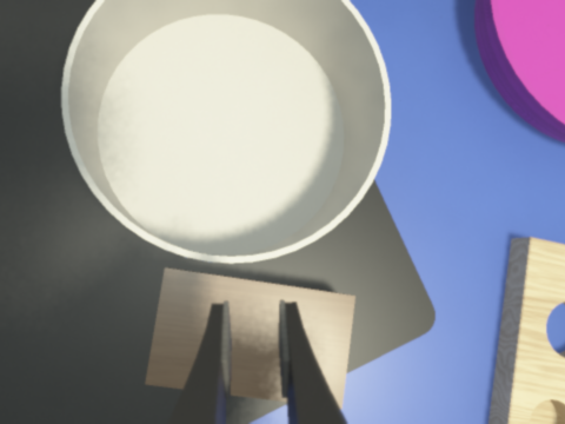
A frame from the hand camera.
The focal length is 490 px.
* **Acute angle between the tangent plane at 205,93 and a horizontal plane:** 0 deg
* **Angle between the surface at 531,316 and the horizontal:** 0 deg
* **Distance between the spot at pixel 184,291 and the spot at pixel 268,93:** 9.9 centimeters
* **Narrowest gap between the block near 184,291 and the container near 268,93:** 0.5 centimeters
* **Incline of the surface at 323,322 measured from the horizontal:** 0 deg
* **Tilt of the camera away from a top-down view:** 12 deg
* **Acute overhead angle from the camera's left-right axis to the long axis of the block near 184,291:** 8 deg
